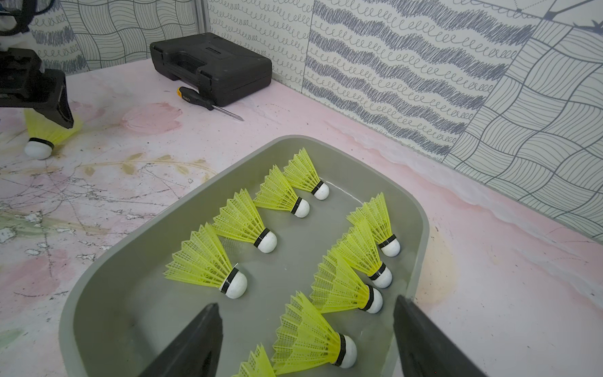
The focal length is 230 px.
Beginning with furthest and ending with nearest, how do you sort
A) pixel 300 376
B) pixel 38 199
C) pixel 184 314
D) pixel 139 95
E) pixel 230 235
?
pixel 139 95, pixel 38 199, pixel 230 235, pixel 184 314, pixel 300 376

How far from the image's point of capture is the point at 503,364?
0.848ft

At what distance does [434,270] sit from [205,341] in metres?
0.34

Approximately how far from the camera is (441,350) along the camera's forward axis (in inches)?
2.59

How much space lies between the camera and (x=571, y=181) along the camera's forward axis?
41.9 cm

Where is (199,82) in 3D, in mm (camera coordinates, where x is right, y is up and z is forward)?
(-223, 215, 498)

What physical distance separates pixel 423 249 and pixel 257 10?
67.5 centimetres

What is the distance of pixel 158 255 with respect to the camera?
0.853 feet

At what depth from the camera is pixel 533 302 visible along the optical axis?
315 mm

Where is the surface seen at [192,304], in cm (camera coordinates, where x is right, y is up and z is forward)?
(-11.8, -11.8, 25.3)

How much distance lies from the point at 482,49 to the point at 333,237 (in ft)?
1.35

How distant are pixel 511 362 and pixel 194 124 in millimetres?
586

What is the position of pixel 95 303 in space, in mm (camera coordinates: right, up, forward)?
(-178, -92, 202)

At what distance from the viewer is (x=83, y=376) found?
158mm

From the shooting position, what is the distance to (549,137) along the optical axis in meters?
0.41

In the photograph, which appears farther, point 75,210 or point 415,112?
point 415,112

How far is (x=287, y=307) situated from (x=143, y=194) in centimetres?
25.5

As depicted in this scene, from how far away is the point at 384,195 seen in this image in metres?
0.35

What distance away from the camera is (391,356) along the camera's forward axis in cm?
19.1

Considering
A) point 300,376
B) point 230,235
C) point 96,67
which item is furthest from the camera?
point 96,67

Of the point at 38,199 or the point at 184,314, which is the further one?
the point at 38,199

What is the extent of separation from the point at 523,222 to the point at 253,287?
0.50m

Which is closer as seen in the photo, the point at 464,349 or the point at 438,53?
the point at 464,349
